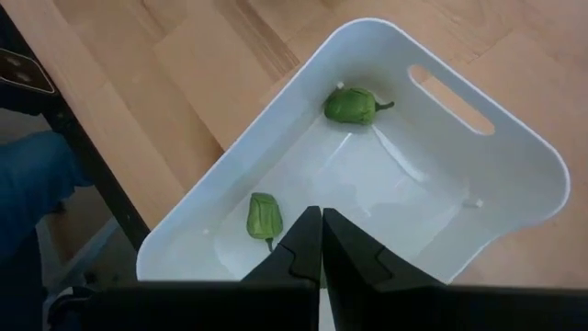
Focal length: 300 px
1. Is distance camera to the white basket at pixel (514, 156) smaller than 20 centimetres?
yes
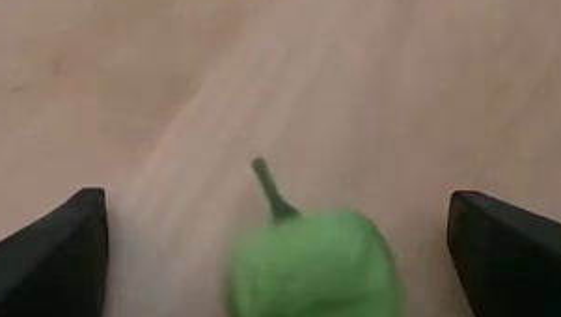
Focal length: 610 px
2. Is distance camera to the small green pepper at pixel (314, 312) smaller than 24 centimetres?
yes
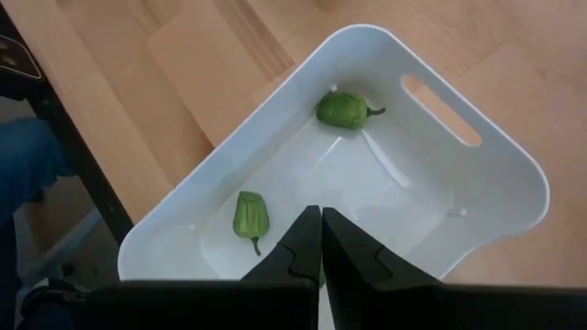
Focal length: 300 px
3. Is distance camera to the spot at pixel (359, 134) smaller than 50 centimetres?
yes
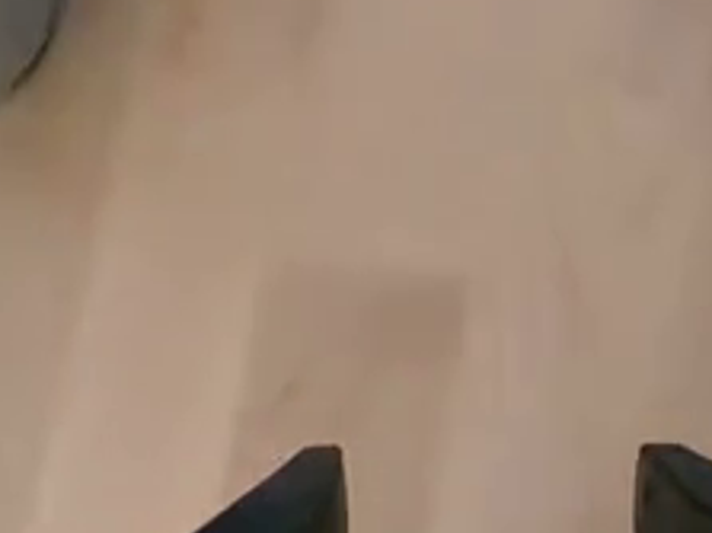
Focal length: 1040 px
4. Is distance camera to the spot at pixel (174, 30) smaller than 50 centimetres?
yes
